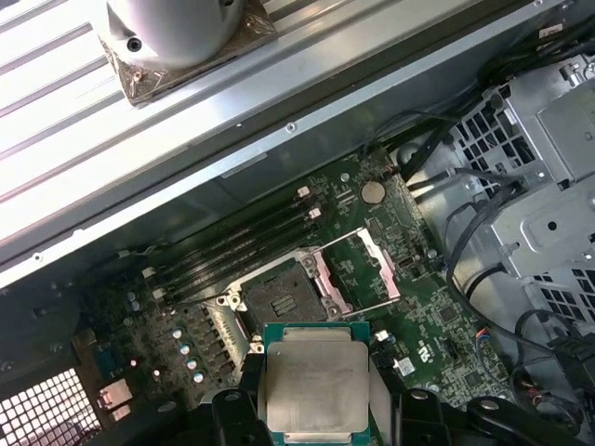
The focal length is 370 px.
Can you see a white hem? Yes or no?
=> No.
how far the spot at pixel (97, 62) from the spot at pixel (247, 336)
Answer in mm. Reply in plain English.
=> They're about 307 millimetres apart.
Find the distance between the bare socket at (279, 296) and the camera. Answer in mm. Reply in plain English.
=> The depth is 317 millimetres.
Locate the motherboard and estimate the distance from the camera (mm).
=> (423, 321), 316 millimetres
